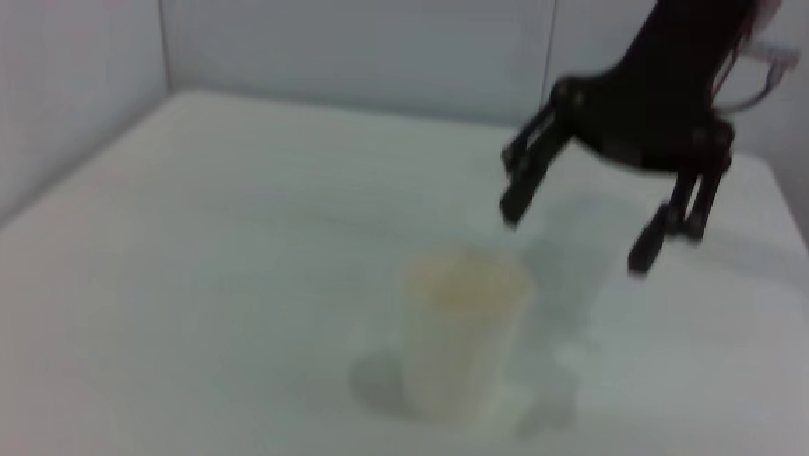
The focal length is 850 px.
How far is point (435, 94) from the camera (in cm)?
83.1
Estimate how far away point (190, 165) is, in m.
0.723
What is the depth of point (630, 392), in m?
0.498
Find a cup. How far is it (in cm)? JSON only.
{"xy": [461, 337], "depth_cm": 42.0}
